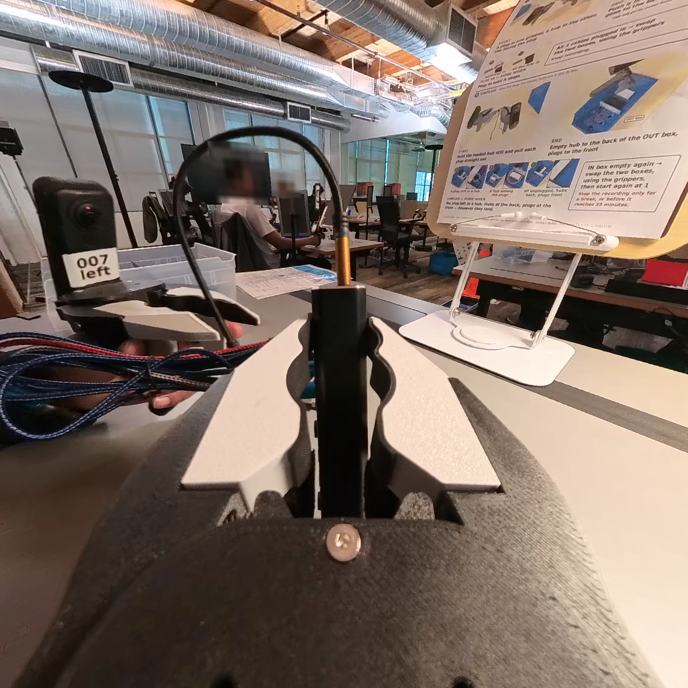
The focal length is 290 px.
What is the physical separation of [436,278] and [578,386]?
4.177 meters

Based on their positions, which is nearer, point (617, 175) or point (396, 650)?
point (396, 650)

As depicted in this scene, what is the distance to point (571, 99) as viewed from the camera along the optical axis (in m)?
0.355

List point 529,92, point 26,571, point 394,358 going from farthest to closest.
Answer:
point 529,92
point 26,571
point 394,358

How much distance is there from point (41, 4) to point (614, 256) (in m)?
5.904

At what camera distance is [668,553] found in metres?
0.188

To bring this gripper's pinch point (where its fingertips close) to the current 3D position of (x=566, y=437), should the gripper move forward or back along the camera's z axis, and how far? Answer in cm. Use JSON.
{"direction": "forward", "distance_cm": 12.6}

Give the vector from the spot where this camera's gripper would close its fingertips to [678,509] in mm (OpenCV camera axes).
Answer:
(250, 137, 61)

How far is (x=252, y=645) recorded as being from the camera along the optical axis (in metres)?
0.040

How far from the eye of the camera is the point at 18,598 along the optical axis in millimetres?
166

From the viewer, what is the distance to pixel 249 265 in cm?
228.0

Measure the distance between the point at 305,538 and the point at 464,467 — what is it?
1.56 inches

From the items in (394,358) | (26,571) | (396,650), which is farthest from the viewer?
(26,571)

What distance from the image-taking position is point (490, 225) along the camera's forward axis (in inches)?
17.48

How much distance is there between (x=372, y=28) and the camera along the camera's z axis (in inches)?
116.53

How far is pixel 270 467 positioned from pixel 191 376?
121mm

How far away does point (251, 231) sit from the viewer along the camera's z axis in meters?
2.129

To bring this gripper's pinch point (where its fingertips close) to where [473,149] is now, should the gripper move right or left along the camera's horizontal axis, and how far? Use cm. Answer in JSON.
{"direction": "right", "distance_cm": 20.1}

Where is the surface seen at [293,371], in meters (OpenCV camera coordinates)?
(-0.017, 0.010, 0.099)

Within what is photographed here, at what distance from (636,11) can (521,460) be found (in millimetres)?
555

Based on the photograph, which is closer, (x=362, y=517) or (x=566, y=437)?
(x=362, y=517)

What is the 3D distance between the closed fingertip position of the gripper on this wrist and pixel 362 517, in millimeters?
96

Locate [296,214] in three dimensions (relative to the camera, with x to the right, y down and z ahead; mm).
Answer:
(-345, -945, 2112)

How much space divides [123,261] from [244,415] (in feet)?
2.330

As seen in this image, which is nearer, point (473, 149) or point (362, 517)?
point (362, 517)

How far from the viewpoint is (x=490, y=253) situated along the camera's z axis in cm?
323.9

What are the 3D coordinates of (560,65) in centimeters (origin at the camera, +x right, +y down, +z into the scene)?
(27.5, -35.4, 36.6)
